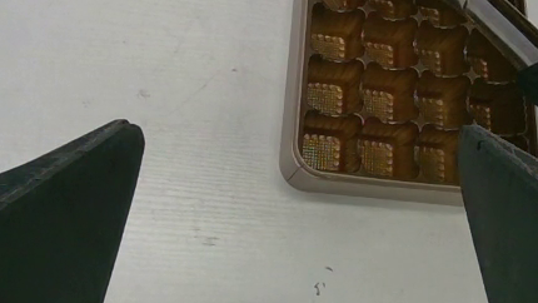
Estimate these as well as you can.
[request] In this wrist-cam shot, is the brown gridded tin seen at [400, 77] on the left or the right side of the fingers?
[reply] Right for the brown gridded tin seen at [400, 77].
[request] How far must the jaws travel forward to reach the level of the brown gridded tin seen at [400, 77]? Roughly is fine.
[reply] Around 19 centimeters to go.
